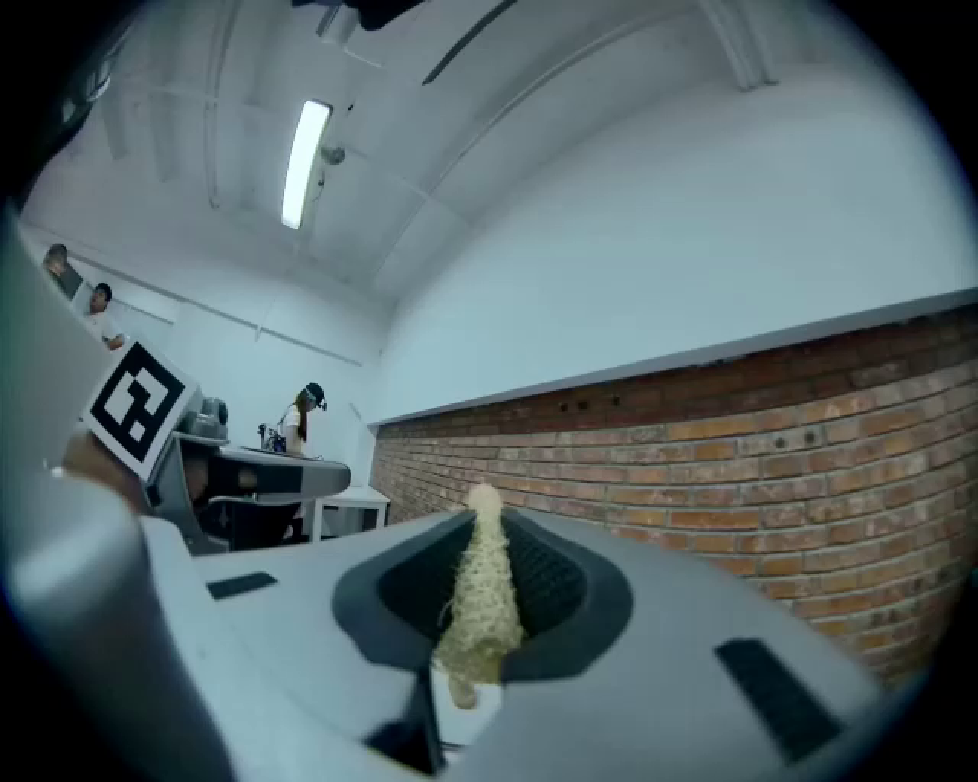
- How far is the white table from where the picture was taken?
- 1.655 metres
